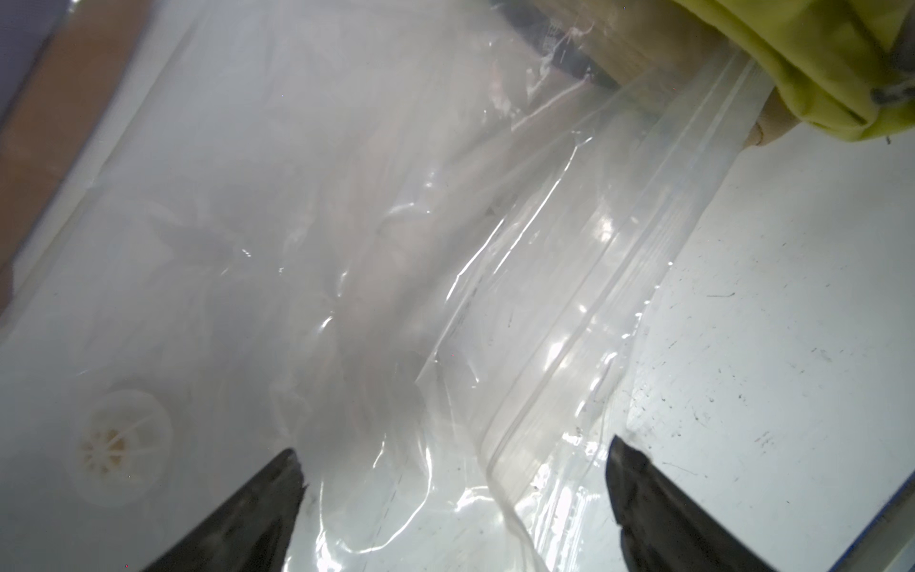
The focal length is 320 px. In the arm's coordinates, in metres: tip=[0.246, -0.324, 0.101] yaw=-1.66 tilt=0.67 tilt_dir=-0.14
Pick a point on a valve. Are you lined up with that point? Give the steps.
Valve: at (122, 449)
Going straight down, the gripper lands at: (449, 406)
Offset right in the picture: about -0.180 m
Offset up in the picture: about -0.019 m
Picture right, in the arm's axes = (cos(yaw), sin(yaw)) = (cos(-1.66), sin(-1.66)) = (-0.089, -0.996)
Picture up, in the arm's axes = (-sin(yaw), cos(yaw)) = (0.996, -0.089)
Move = offset right * picture right + offset up * picture up = -0.180 * (-0.089, -0.996) + (-0.019) * (0.996, -0.089) = (-0.003, 0.181) m
Target = tip + move = (0.246, -0.324) + (-0.003, 0.181) = (0.243, -0.143) m
Distance to move = sqrt((-0.003)^2 + 0.181^2) = 0.181 m
Lined up (within 0.02 m)? 0.181 >= 0.02, so no
